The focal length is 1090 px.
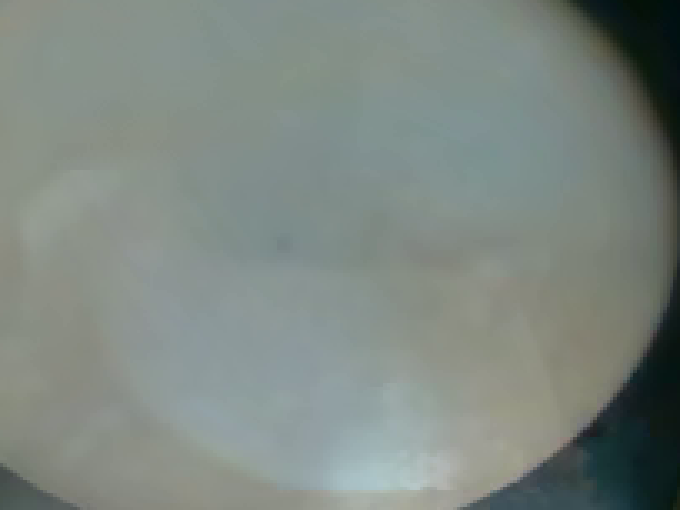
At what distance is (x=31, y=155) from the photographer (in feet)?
0.23

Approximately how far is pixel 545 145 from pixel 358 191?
0.040 ft

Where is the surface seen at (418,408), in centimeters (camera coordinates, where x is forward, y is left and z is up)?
(8.1, -0.6, -1.1)

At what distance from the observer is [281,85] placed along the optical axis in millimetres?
67

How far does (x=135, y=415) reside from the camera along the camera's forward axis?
0.263 ft

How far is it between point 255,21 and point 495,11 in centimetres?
1.4

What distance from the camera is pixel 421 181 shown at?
7.1 cm

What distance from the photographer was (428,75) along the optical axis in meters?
0.07

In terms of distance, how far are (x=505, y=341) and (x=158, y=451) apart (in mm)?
27

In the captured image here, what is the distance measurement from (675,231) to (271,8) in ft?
0.10

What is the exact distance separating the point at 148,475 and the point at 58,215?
2.3 cm

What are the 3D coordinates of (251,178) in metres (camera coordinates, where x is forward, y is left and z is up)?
(0.070, 0.006, 0.005)

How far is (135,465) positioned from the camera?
83 mm

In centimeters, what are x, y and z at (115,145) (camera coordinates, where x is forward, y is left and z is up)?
(6.8, 1.4, 0.7)

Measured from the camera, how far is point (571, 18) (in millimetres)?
65

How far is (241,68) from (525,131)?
0.060 ft

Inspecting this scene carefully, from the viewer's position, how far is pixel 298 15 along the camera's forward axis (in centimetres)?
6.4

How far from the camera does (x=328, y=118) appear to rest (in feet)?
0.22
